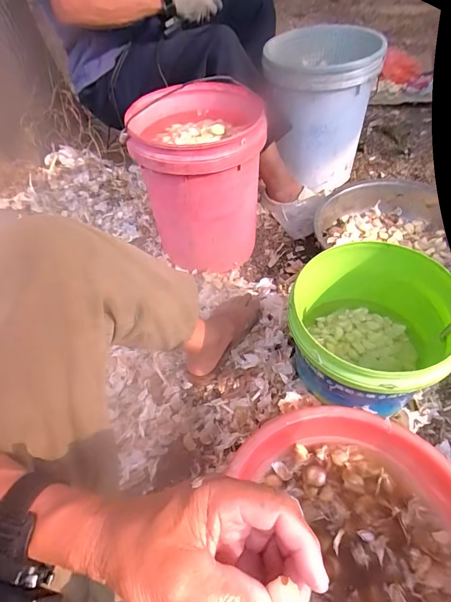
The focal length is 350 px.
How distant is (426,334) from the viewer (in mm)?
659

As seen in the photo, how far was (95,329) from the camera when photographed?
369 mm

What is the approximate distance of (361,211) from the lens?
1.039 meters

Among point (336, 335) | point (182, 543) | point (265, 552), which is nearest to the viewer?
point (182, 543)

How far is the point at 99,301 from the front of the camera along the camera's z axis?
0.371 metres

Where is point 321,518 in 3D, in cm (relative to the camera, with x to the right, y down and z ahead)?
(15.0, 33.7, 54.8)

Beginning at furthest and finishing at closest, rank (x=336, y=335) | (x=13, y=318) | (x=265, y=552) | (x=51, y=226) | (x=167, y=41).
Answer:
(x=167, y=41)
(x=336, y=335)
(x=51, y=226)
(x=13, y=318)
(x=265, y=552)

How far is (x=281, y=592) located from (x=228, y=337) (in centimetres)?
54.7

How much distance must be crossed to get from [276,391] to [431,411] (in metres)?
0.302

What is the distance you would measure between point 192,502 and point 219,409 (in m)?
0.520

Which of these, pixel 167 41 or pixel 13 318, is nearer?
pixel 13 318

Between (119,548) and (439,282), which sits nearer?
(119,548)

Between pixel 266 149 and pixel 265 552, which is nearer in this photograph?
pixel 265 552

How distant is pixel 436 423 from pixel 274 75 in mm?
901

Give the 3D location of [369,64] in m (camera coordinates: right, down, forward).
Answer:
(0.360, -0.588, 0.879)

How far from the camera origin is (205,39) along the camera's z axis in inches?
32.76

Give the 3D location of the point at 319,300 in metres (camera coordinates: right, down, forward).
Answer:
(0.198, 0.000, 0.743)

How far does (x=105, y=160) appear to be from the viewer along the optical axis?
139.4 centimetres

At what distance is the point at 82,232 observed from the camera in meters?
0.391

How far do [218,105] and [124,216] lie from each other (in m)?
0.509

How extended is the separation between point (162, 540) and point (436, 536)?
509mm

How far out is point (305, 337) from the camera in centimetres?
53.4

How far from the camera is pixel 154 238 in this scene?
3.654 ft
